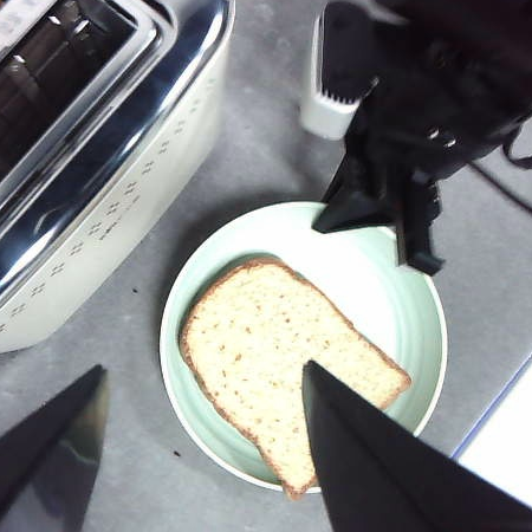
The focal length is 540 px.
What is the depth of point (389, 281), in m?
0.400
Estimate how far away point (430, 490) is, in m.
0.073
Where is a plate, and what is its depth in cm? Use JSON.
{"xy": [390, 300], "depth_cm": 40.1}
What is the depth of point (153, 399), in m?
0.401
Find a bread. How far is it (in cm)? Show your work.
Location: (261, 322)
Edge pixels: (227, 420), (336, 309)
Span in pixels = sqrt((336 - 227)^2 + (420 - 309)^2) = 156 px
Physical span ≈ 10.7 cm
Depth = focal length * physical span / span in pixels = 540 * 10.7 / 156 = 37.0 cm
